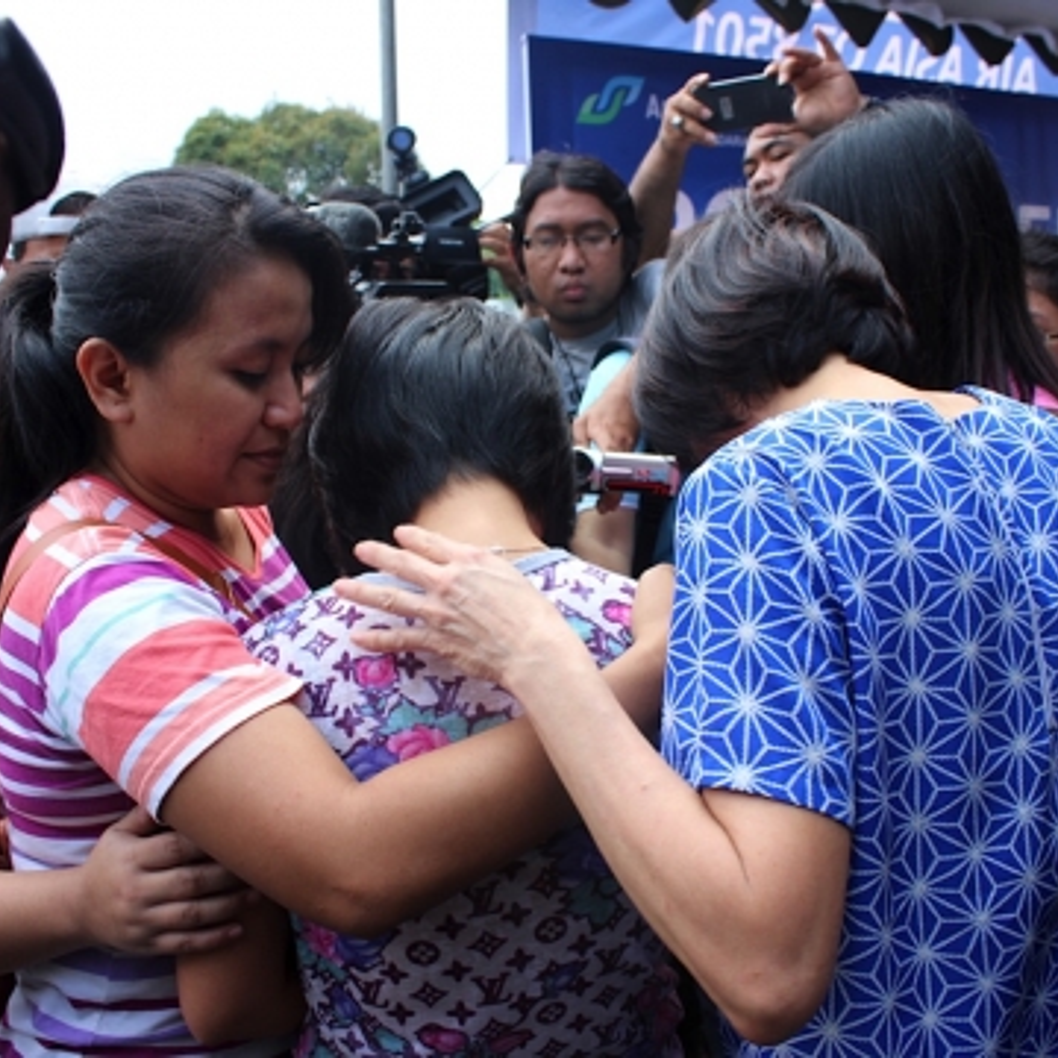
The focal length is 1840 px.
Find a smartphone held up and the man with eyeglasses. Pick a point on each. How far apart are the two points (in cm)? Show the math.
Smartphone held up: at (745, 101), depth ≈ 262.0 cm
Man with eyeglasses: at (586, 307), depth ≈ 253.2 cm
Gap in the image plane ≈ 37.9 cm
Depth gap = 262.0 - 253.2 = 8.8 cm
Straight-line distance = √(gap in the image plane² + depth gap²) = √(37.9² + 8.8²) = 38.9 cm
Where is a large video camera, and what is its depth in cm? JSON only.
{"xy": [424, 236], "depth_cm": 237.5}
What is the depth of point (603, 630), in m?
1.300
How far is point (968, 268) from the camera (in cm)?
148.2
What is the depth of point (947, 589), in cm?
121.5
